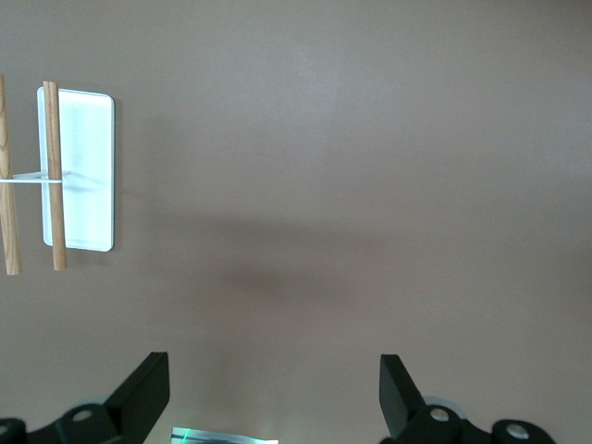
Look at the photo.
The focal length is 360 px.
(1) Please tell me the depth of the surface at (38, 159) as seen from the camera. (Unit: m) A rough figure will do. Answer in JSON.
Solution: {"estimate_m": 0.54}
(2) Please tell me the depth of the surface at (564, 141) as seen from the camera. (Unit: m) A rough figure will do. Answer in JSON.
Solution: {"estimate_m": 0.54}
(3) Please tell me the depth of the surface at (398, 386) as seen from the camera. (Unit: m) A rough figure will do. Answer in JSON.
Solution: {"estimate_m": 0.12}
